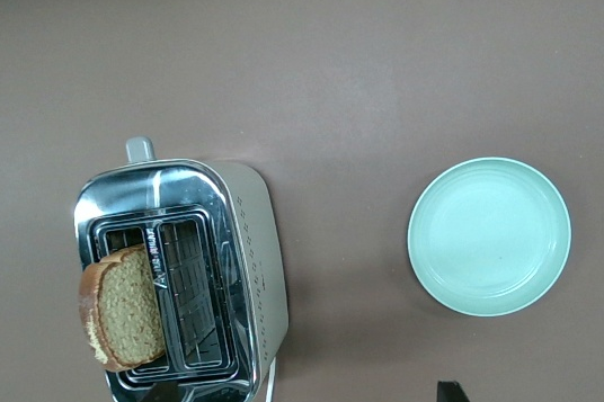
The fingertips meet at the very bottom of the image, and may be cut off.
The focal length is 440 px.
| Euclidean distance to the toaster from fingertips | 26 cm. |
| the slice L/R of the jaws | Left. |
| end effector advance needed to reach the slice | 22 cm. |
